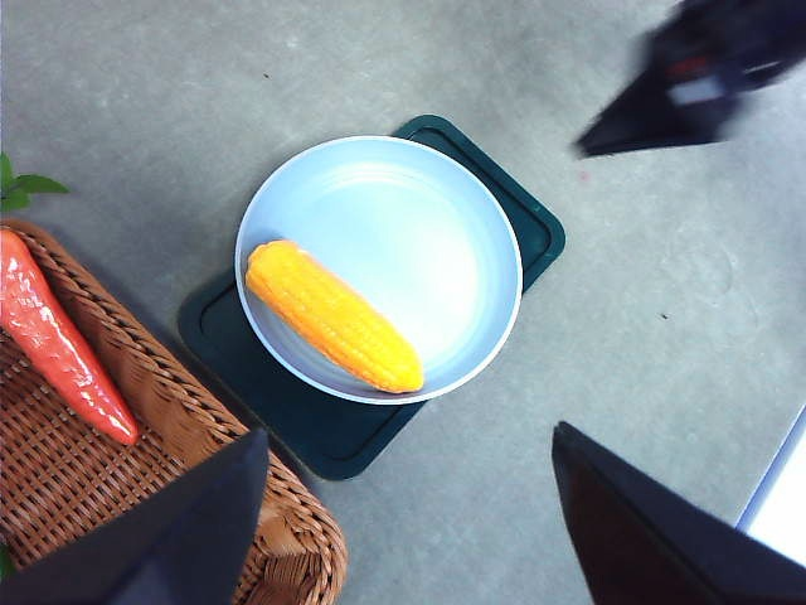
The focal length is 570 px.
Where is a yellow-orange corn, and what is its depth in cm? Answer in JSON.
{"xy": [329, 314], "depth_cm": 36.4}
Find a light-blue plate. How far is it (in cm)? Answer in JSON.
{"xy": [393, 214], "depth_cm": 44.2}
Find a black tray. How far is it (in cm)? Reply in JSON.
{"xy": [336, 435], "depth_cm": 37.9}
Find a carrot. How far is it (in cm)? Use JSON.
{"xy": [34, 318], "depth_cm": 31.9}
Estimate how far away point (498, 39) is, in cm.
52.1
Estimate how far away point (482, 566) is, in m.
0.371
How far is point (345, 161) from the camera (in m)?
0.434
